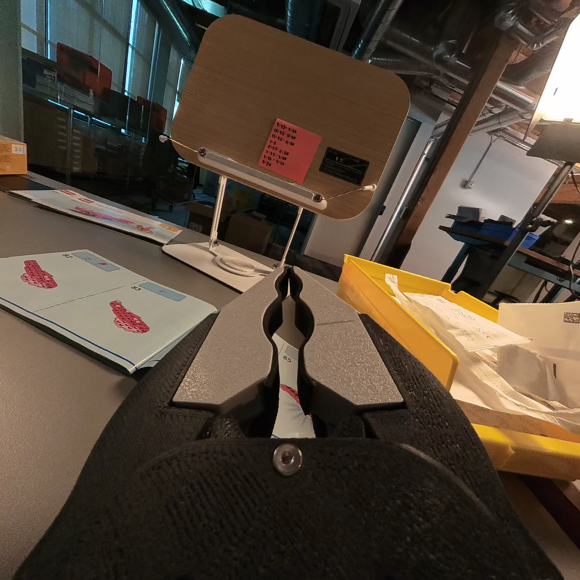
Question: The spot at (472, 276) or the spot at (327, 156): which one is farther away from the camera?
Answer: The spot at (472, 276)

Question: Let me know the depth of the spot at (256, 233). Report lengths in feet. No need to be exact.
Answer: 9 ft

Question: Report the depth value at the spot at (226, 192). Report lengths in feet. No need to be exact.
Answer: 15 ft

